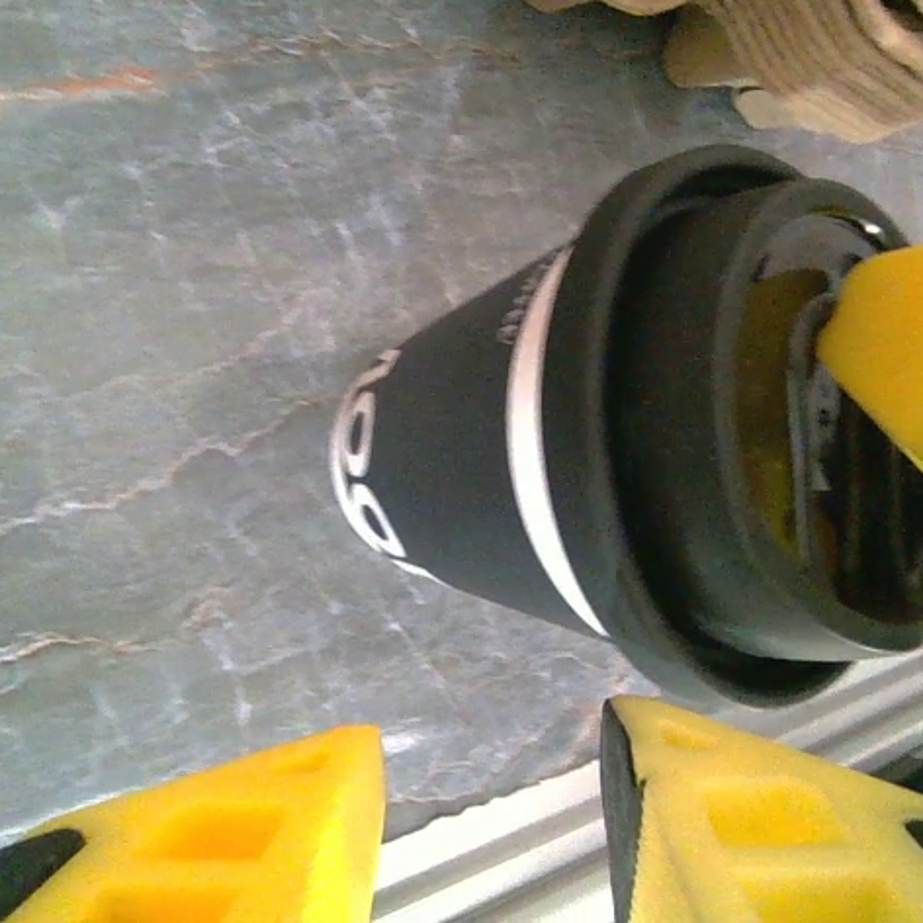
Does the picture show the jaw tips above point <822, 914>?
Yes.
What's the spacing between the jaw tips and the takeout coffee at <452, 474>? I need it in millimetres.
It measures 51 mm.
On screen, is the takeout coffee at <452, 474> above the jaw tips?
Yes.
